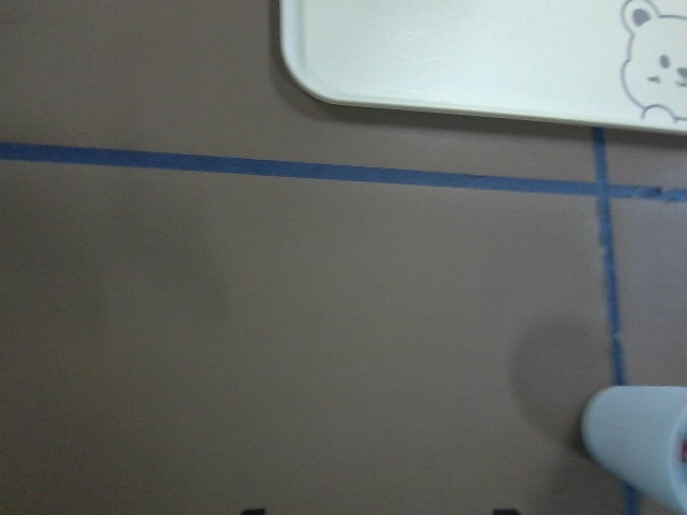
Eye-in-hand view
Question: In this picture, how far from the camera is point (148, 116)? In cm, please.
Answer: Roughly 29.6 cm

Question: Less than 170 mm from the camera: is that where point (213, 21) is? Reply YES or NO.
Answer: NO

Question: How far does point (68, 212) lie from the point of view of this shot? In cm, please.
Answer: Roughly 28.2 cm

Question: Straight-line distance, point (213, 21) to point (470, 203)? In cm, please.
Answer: Roughly 20.0 cm

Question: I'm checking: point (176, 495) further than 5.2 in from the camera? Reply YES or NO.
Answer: YES

